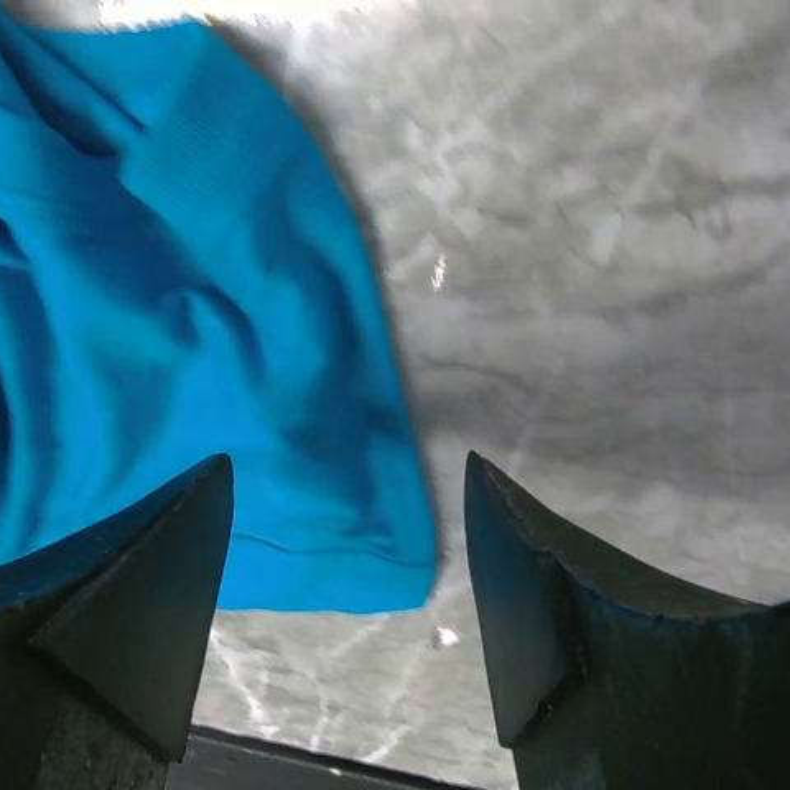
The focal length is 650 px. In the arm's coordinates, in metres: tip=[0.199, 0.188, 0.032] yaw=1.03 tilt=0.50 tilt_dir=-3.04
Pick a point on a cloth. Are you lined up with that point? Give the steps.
Cloth: at (101, 275)
Going straight down, the gripper lands at: (371, 431)
Error right in the picture ~ -0.057 m
Error up in the picture ~ 0.041 m
Picture right, in the arm's axes = (cos(yaw), sin(yaw)) = (cos(1.03), sin(1.03)) = (0.515, 0.857)
Picture up, in the arm's axes = (-sin(yaw), cos(yaw)) = (-0.857, 0.515)
Move = error right * picture right + error up * picture up = -0.057 * (0.515, 0.857) + 0.041 * (-0.857, 0.515) = (-0.064, -0.028) m
New position = tip + move = (0.199, 0.188) + (-0.064, -0.028) = (0.135, 0.160) m
Distance to move = sqrt((-0.064)**2 + (-0.028)**2) = 0.070 m
Lined up (within 0.02 m)? 0.070 >= 0.02, so no
